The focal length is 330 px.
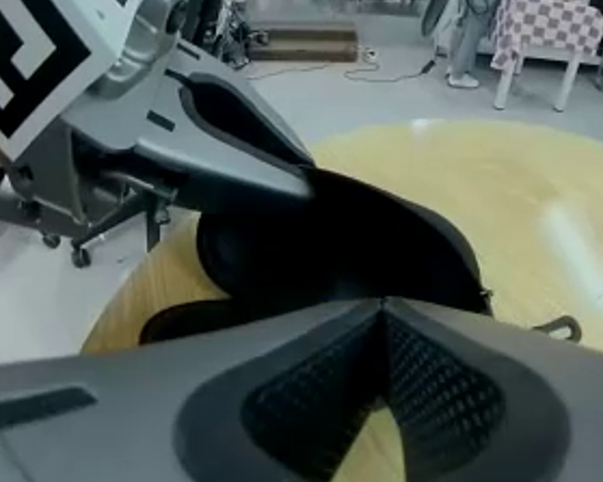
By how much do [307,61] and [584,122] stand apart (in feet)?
7.431

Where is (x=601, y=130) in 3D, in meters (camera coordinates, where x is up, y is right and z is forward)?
(0.619, 1.981, 1.492)

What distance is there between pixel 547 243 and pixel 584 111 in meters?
2.528

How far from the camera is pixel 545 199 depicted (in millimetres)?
233

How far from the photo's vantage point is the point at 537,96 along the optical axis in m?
1.865

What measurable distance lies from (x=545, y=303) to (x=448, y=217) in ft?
0.318

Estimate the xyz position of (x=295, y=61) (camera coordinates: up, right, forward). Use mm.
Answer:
(1505, -114, 2536)

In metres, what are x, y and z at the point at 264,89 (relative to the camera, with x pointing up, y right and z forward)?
(1.053, -0.301, 2.196)

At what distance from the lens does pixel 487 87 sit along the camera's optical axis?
1983 millimetres

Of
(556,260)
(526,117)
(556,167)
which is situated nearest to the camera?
(556,260)

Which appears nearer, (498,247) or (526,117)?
(498,247)

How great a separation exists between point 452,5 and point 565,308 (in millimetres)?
2225

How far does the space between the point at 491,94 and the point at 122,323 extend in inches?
97.90

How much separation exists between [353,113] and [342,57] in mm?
989

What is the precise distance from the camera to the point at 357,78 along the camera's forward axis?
2.207 m

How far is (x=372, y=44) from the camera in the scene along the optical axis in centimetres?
275.9

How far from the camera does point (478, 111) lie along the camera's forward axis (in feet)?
5.749

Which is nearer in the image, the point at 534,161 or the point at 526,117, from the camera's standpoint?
the point at 534,161

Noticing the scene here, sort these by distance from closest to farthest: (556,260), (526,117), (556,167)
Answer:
(556,260) → (556,167) → (526,117)

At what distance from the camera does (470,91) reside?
195.8 cm

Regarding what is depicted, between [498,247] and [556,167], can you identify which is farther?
[556,167]

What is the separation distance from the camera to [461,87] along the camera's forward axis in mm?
1992

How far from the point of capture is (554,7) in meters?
1.159
